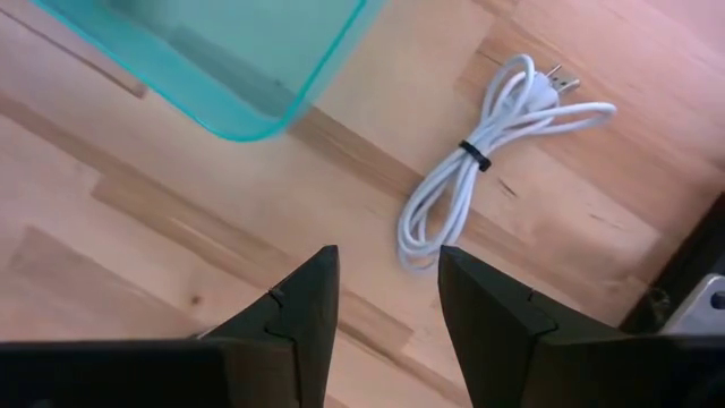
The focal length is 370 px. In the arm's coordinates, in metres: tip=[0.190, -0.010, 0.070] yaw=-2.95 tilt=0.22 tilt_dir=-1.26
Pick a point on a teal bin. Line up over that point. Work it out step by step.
Teal bin: at (240, 58)
Where the gripper would land: (385, 214)
Gap right in the picture ≈ -0.072 m
Gap up in the picture ≈ 0.078 m
Picture right, in the arm's axes = (cos(yaw), sin(yaw)) = (cos(-2.95), sin(-2.95)) = (-0.982, -0.190)
Picture up, in the arm's axes = (-sin(yaw), cos(yaw)) = (0.190, -0.982)
Move = gap right × picture right + gap up × picture up = -0.072 × (-0.982, -0.190) + 0.078 × (0.190, -0.982) = (0.086, -0.063) m
Goal = tip + move = (0.190, -0.010) + (0.086, -0.063) = (0.276, -0.073) m
Distance to move = √(0.086² + (-0.063)²) = 0.107 m
Lined up before the move (within 0.02 m)? 0.107 ≥ 0.02, so no
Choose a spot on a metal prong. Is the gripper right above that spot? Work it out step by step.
Metal prong: at (564, 81)
Where the gripper would land: (385, 214)
Gap right in the picture ≈ 0.090 m
Gap up in the picture ≈ 0.068 m
Picture right, in the arm's axes = (cos(yaw), sin(yaw)) = (cos(-2.95), sin(-2.95)) = (-0.982, -0.190)
Picture up, in the arm's axes = (-sin(yaw), cos(yaw)) = (0.190, -0.982)
Move = gap right × picture right + gap up × picture up = 0.090 × (-0.982, -0.190) + 0.068 × (0.190, -0.982) = (-0.075, -0.084) m
Goal = tip + move = (0.190, -0.010) + (-0.075, -0.084) = (0.115, -0.094) m
Distance to move = √((-0.075)² + (-0.084)²) = 0.113 m
Lined up (within 0.02 m)? 0.113 ≥ 0.02, so no
